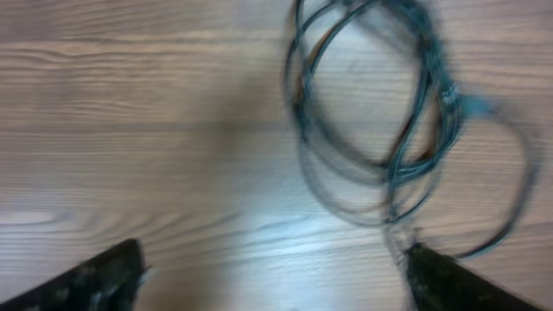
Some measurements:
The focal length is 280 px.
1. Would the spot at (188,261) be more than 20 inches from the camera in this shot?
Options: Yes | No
No
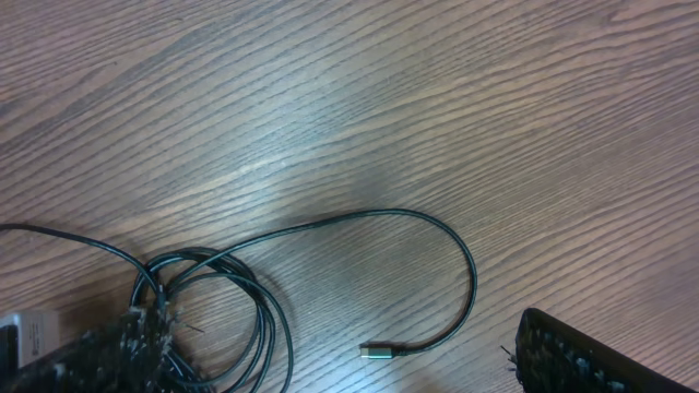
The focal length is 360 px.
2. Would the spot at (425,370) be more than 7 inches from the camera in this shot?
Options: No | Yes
Yes
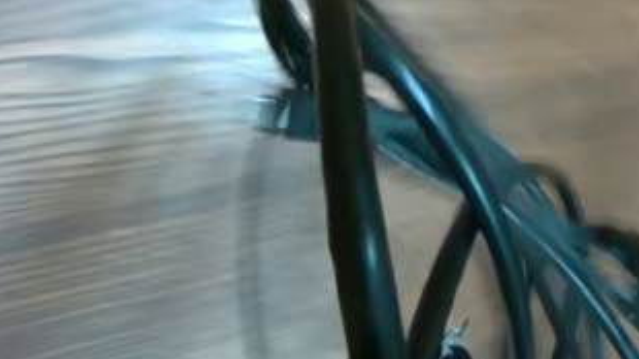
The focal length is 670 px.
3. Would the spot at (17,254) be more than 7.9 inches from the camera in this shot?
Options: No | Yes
Yes
